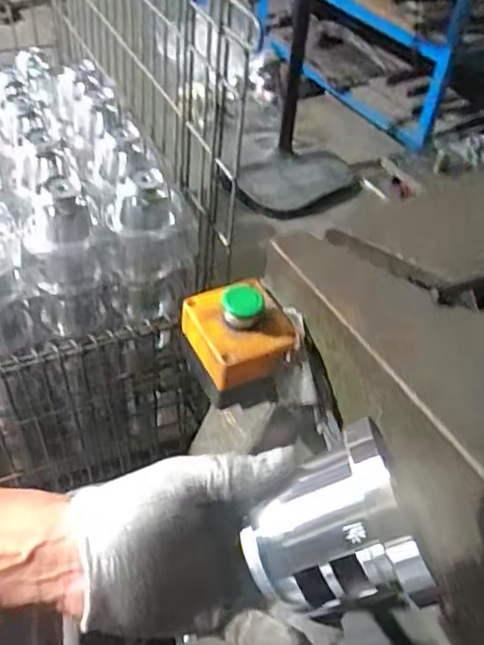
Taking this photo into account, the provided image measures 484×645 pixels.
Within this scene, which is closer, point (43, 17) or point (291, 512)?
point (291, 512)

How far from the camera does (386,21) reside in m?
1.865

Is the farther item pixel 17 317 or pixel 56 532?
pixel 17 317

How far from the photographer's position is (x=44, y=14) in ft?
8.308

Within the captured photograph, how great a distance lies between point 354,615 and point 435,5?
155.3 centimetres

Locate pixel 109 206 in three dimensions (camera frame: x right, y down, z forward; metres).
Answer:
(-0.183, -0.159, 0.837)

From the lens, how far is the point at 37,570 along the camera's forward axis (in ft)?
0.980

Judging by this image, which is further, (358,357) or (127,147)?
(127,147)

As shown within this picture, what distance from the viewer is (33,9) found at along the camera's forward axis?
250.8 centimetres

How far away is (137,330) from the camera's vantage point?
814 millimetres

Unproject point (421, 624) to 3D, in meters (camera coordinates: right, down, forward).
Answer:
(0.292, 0.492, 0.985)

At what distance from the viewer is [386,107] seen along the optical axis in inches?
77.94

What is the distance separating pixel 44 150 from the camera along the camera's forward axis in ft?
2.590

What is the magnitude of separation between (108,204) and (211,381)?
1.393 feet

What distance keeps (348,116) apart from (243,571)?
1959mm

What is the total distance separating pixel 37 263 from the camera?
780mm

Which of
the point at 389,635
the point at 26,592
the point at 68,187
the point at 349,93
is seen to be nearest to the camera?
the point at 26,592

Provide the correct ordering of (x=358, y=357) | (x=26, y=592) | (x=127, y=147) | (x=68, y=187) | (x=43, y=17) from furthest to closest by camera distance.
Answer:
(x=43, y=17), (x=127, y=147), (x=68, y=187), (x=358, y=357), (x=26, y=592)

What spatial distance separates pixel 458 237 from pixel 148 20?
62.9 cm

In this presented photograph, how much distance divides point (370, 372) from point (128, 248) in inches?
17.37

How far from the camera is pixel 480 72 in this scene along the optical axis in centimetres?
181.2

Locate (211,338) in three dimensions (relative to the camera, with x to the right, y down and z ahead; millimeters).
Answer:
(-25, 13, 486)

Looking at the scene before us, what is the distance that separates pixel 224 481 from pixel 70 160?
0.660 metres
